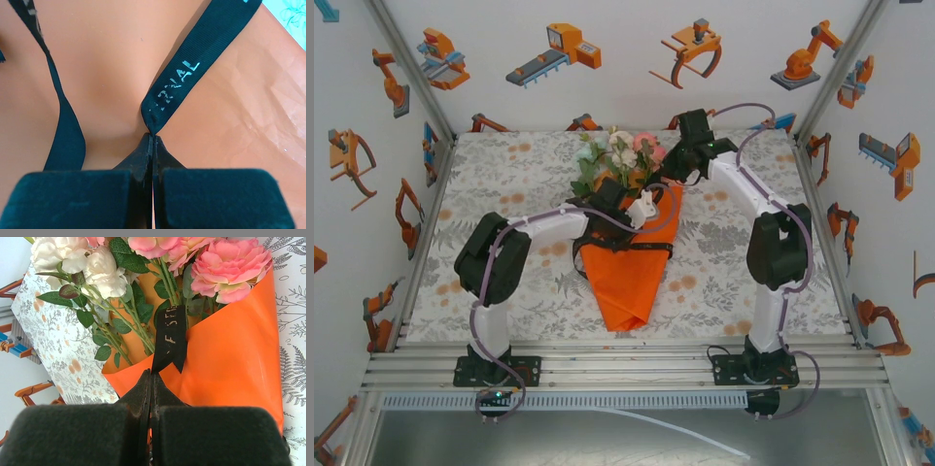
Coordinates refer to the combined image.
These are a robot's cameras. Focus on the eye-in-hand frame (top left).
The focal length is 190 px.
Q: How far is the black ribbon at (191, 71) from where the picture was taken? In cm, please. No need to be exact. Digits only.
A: 15
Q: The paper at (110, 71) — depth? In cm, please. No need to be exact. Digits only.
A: 15
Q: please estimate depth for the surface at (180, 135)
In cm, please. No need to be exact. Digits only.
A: 17
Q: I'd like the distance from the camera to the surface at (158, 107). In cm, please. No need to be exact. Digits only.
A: 16
